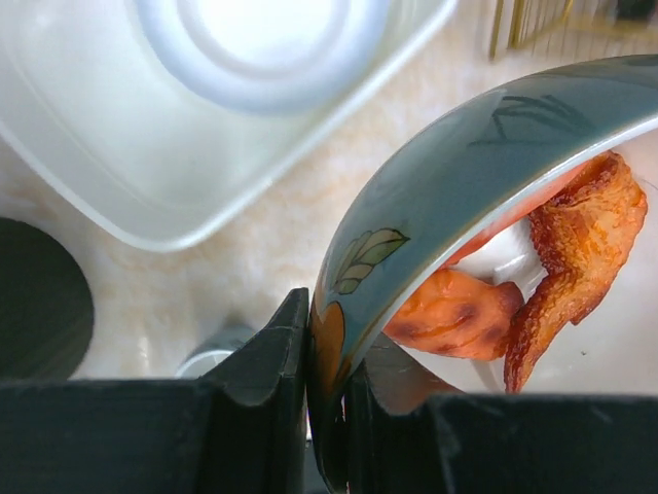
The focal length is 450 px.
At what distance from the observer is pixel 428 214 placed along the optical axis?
81mm

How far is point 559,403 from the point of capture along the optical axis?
32 mm

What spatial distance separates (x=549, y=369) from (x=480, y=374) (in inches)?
1.08

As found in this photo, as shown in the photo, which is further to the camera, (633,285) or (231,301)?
(231,301)

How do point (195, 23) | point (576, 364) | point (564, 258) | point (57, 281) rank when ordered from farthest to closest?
1. point (195, 23)
2. point (57, 281)
3. point (576, 364)
4. point (564, 258)

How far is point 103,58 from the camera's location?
394mm

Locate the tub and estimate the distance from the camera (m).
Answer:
(139, 154), 0.408 m

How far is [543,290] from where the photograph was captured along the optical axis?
158mm

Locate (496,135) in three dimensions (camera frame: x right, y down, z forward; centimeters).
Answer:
(3.2, -2.2, 8.6)

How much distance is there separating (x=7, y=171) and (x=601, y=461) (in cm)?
49.7

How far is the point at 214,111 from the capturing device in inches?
16.04

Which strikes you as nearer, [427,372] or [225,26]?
[427,372]

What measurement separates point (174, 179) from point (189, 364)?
0.177m

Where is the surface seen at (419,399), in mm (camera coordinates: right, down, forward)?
(14, 23, 68)

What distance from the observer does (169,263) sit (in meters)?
0.426

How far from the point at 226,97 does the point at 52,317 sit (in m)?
0.231

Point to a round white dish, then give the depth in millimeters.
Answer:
(262,41), 401 millimeters

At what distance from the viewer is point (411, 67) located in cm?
41.7

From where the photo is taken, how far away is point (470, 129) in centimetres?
9.3
